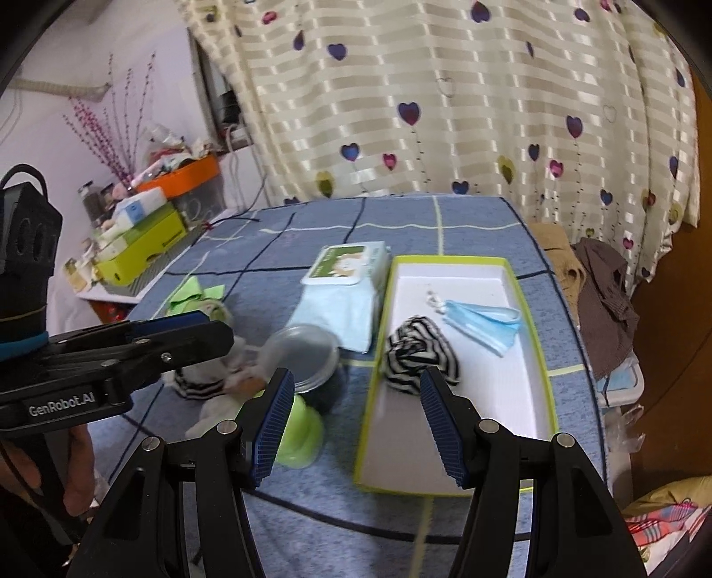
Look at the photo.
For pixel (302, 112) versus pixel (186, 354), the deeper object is pixel (302, 112).
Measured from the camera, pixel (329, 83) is 49cm away.
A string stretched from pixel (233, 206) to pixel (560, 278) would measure 100cm.
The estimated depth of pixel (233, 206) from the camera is 87cm.
